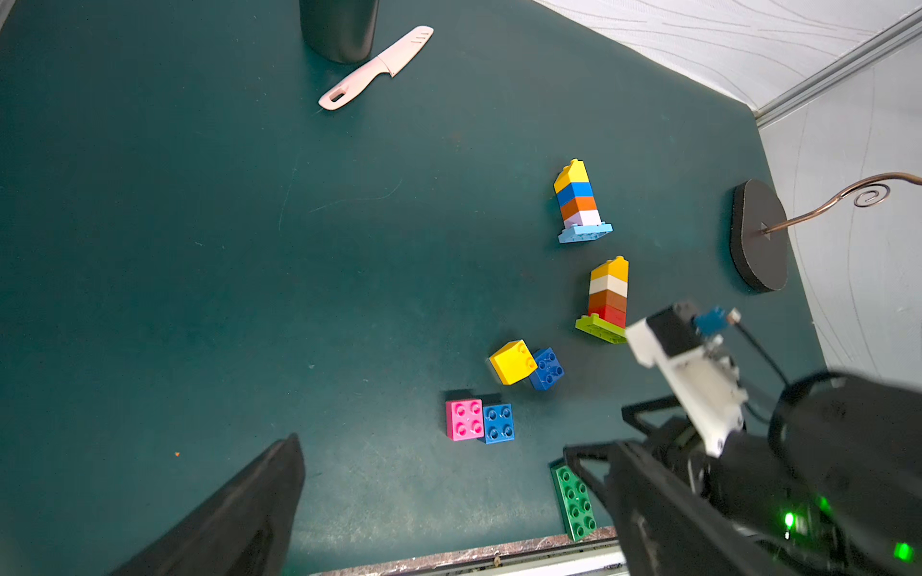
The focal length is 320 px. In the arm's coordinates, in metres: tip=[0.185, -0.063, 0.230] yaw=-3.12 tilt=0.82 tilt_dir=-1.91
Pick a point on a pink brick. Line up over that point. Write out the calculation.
Pink brick: pixel (462, 411)
Going straight down, the gripper lands at: (370, 408)
Error right in the image ≈ 0.084 m
Error up in the image ≈ -0.003 m
Image right, in the arm's axes = (cos(yaw), sin(yaw)) = (cos(-3.12), sin(-3.12)) = (-1.000, -0.022)
Image up, in the arm's axes = (-sin(yaw), cos(yaw)) = (0.022, -1.000)
Move = error right × image right + error up × image up = 0.084 × (-1.000, -0.022) + (-0.003) × (0.022, -1.000) = (-0.084, 0.001) m
Goal = tip + move = (0.185, -0.063) + (-0.084, 0.001) = (0.101, -0.062) m
Length of the move = √((-0.084)² + 0.001²) = 0.084 m
Lined up to begin with (within 0.02 m)? 0.084 ≥ 0.02, so no
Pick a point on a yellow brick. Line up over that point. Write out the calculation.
Yellow brick: pixel (514, 361)
Going straight down, the gripper lands at: (370, 408)
Error right in the image ≈ 0.136 m
Error up in the image ≈ 0.041 m
Image right, in the arm's axes = (cos(yaw), sin(yaw)) = (cos(-3.12), sin(-3.12)) = (-1.000, -0.022)
Image up, in the arm's axes = (-sin(yaw), cos(yaw)) = (0.022, -1.000)
Move = error right × image right + error up × image up = 0.136 × (-1.000, -0.022) + 0.041 × (0.022, -1.000) = (-0.135, -0.044) m
Goal = tip + move = (0.185, -0.063) + (-0.135, -0.044) = (0.050, -0.107) m
Length of the move = √((-0.135)² + (-0.044)²) = 0.142 m
Lined up to begin with (within 0.02 m)? 0.142 ≥ 0.02, so no
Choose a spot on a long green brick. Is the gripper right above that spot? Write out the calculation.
Long green brick: pixel (571, 488)
Going straight down, the gripper lands at: (370, 408)
Error right in the image ≈ 0.206 m
Error up in the image ≈ -0.077 m
Image right, in the arm's axes = (cos(yaw), sin(yaw)) = (cos(-3.12), sin(-3.12)) = (-1.000, -0.022)
Image up, in the arm's axes = (-sin(yaw), cos(yaw)) = (0.022, -1.000)
Move = error right × image right + error up × image up = 0.206 × (-1.000, -0.022) + (-0.077) × (0.022, -1.000) = (-0.208, 0.072) m
Goal = tip + move = (0.185, -0.063) + (-0.208, 0.072) = (-0.023, 0.009) m
Length of the move = √((-0.208)² + 0.072²) = 0.220 m
Lined up (within 0.02 m)? 0.220 ≥ 0.02, so no
